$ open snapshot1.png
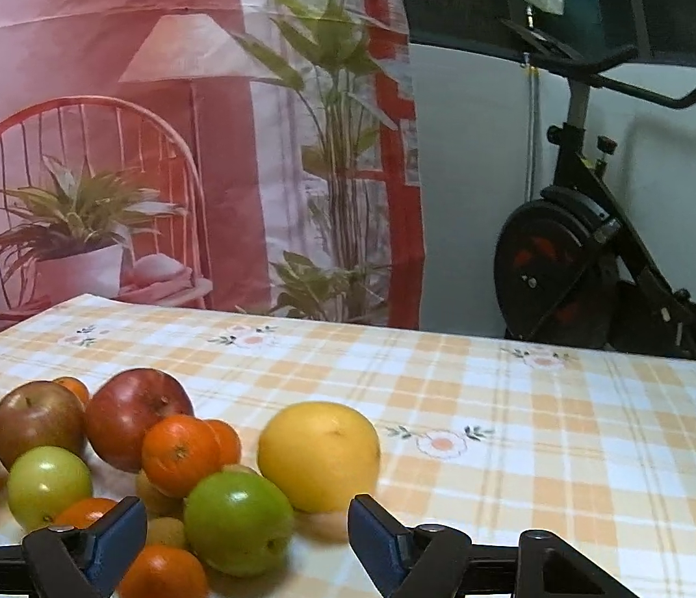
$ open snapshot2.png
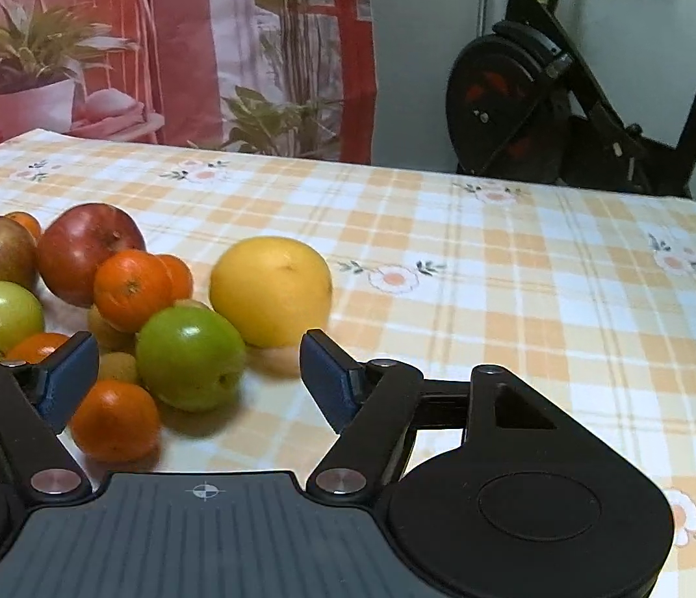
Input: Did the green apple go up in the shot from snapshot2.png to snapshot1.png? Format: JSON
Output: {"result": "no"}
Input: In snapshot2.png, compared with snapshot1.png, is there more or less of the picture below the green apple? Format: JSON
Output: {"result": "more"}
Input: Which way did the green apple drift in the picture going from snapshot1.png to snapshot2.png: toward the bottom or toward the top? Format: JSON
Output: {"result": "toward the top"}
